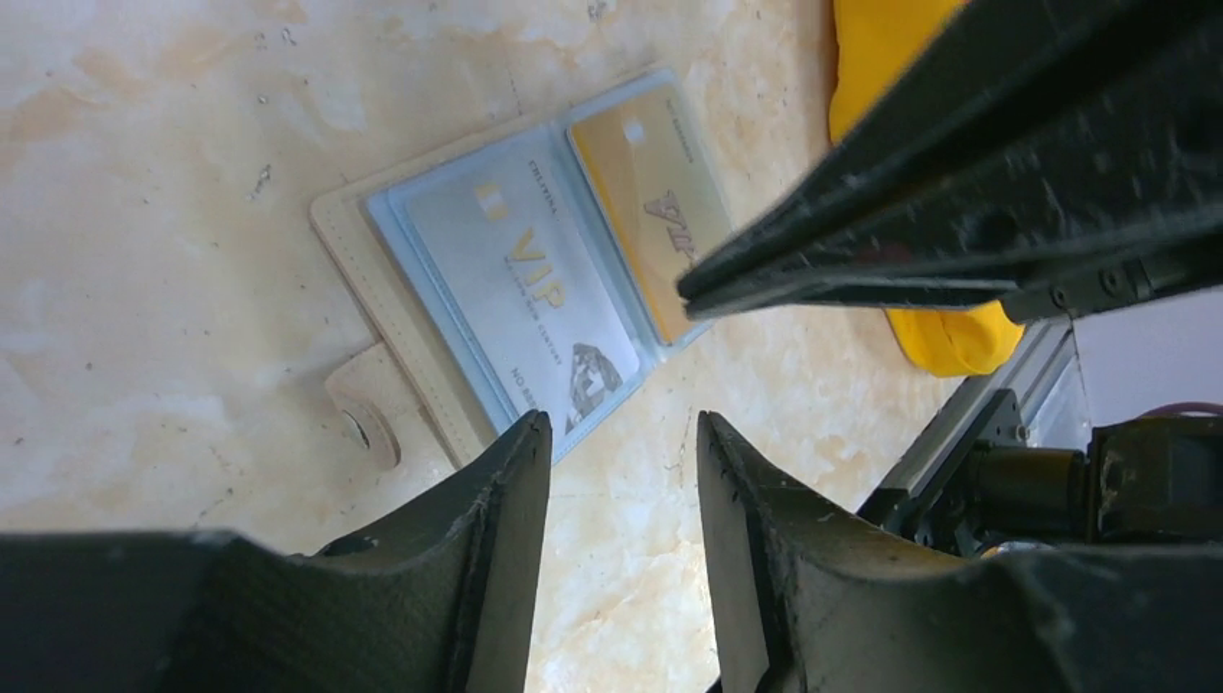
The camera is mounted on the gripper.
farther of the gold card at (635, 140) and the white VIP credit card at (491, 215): gold card
